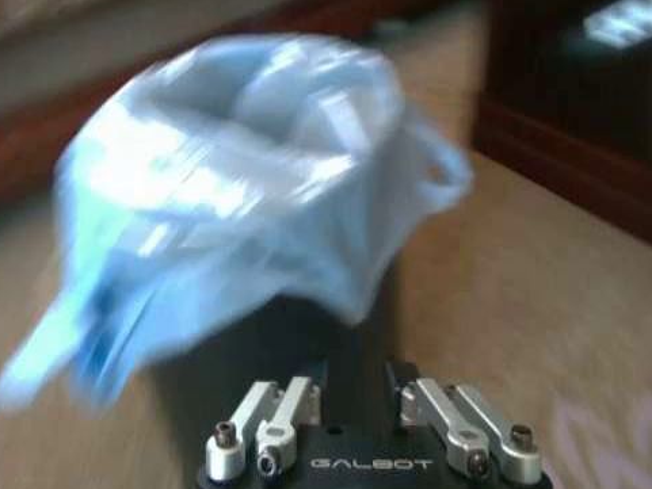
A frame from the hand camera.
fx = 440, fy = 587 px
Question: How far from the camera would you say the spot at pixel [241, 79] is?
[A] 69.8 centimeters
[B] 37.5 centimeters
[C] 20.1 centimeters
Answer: B

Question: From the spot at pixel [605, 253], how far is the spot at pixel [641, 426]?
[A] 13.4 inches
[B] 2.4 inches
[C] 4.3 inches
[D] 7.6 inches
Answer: D

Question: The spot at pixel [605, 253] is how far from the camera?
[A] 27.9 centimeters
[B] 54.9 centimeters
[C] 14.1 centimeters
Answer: B

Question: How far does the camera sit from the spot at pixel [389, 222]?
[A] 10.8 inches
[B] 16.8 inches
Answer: A

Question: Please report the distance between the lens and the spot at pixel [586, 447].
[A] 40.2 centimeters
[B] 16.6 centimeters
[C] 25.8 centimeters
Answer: A

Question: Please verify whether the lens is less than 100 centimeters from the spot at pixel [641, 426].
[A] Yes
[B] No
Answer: A

